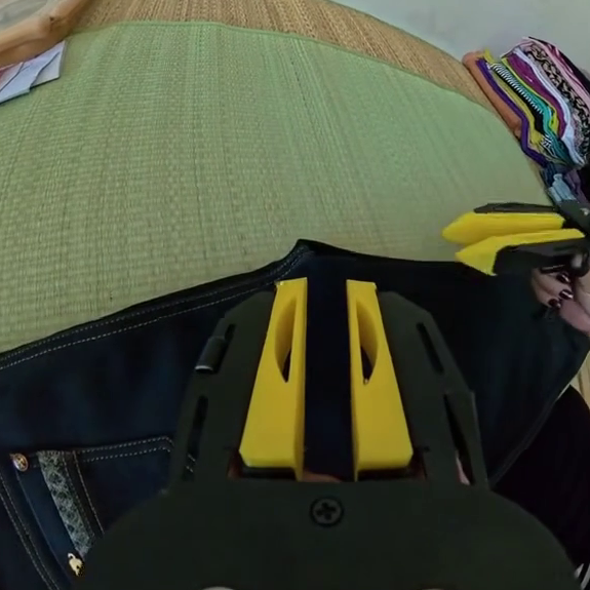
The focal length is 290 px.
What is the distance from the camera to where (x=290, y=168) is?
0.347 metres

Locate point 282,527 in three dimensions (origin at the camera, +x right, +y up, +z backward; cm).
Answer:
(-0.4, -4.5, -4.5)

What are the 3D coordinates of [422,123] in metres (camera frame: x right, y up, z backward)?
(0.255, 0.357, -0.499)

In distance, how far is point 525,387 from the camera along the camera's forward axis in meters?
0.335

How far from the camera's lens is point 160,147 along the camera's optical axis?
299 millimetres

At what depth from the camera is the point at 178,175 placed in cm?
29.5

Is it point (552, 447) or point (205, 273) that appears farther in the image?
point (552, 447)

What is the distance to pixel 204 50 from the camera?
37.1 centimetres

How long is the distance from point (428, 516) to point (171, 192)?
330 millimetres

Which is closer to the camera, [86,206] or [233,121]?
[86,206]

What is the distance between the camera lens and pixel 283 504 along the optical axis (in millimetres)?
49

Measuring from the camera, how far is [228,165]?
1.049ft

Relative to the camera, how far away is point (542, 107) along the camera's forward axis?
61.3cm

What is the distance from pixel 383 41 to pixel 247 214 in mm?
728

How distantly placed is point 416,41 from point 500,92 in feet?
1.197

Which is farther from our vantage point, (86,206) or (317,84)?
(317,84)

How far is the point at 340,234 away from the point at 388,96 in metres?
0.384

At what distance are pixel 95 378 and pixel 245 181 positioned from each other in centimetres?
25.3

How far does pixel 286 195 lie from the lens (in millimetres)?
333

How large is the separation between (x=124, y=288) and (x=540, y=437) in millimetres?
711

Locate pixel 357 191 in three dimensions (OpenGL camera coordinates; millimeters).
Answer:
(83, 142, -374)
